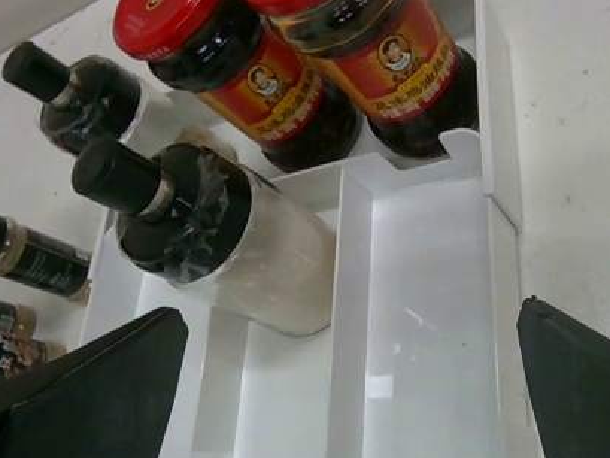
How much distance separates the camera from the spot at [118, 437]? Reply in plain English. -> Close to 4.5 inches.
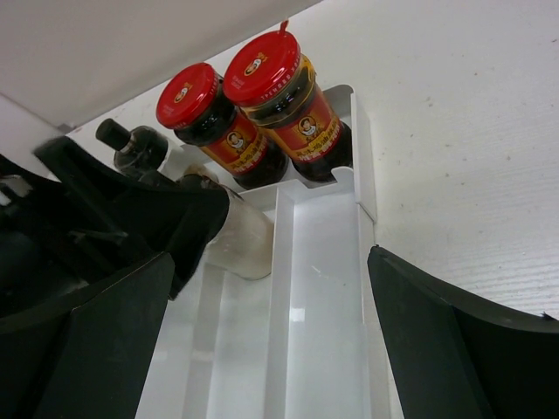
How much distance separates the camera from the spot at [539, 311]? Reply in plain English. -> Close to 8.6 inches.
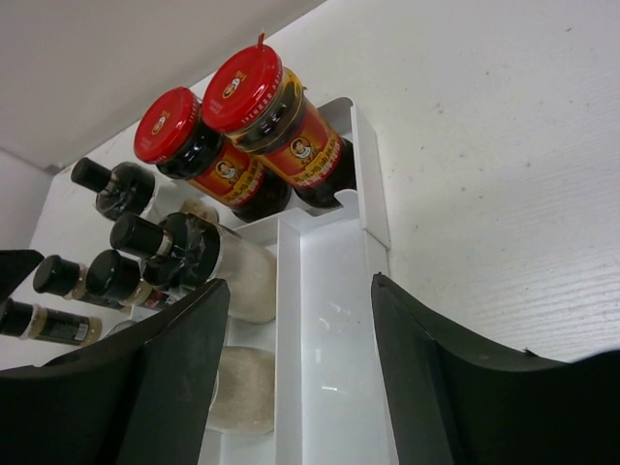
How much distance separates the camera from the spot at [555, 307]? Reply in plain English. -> Close to 8.8 inches.
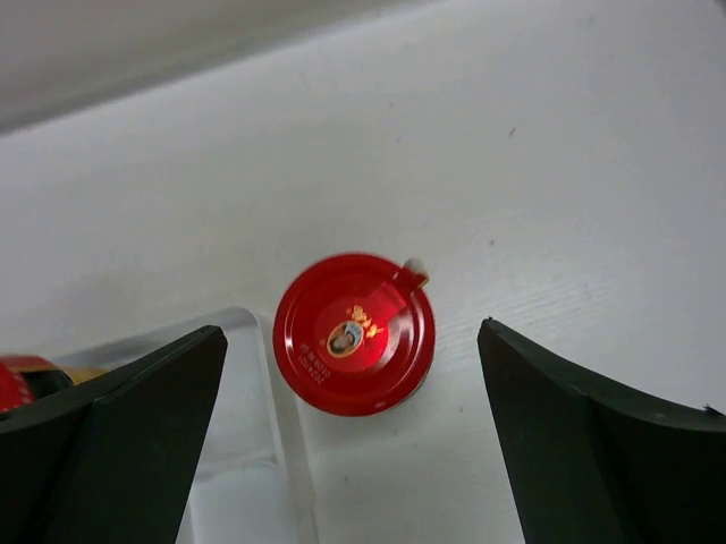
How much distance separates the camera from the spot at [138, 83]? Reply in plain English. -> Close to 15.5 inches.
